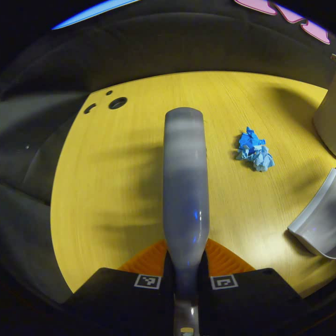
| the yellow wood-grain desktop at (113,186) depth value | 9.8 inches |
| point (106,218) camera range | 8.9 inches |
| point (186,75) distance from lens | 14.7 inches |
